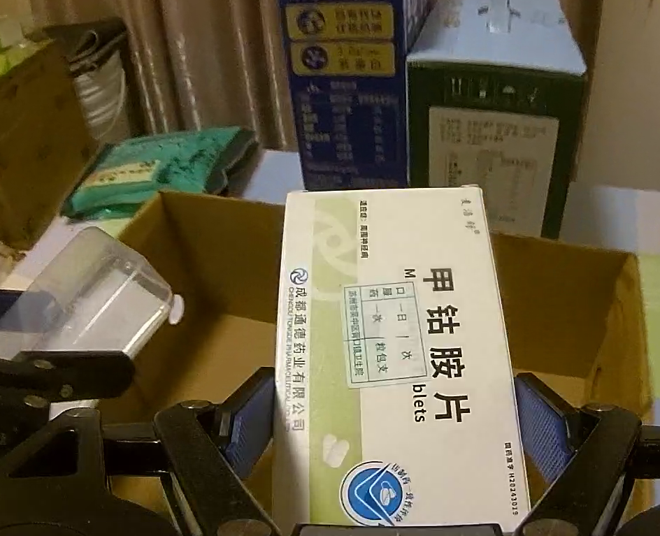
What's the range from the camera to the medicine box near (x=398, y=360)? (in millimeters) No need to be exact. 139
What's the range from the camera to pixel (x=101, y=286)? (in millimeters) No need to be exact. 190
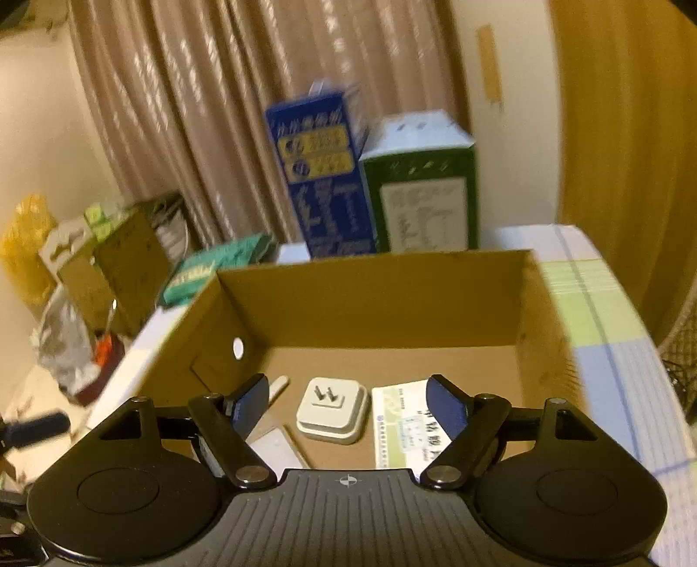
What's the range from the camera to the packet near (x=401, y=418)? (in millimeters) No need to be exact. 277
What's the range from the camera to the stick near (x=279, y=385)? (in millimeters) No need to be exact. 362
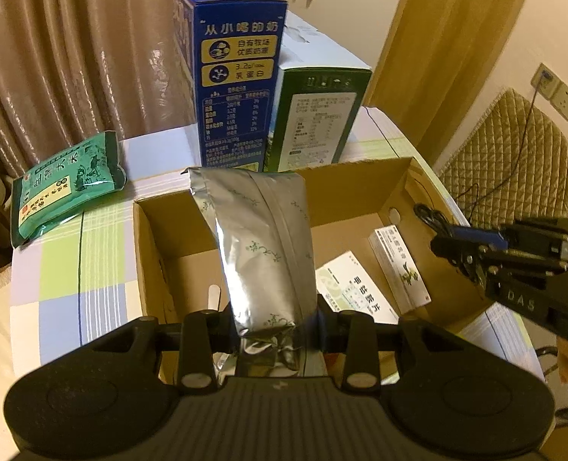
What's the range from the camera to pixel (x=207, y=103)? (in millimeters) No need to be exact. 272
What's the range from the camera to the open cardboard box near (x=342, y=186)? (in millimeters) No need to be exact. 331
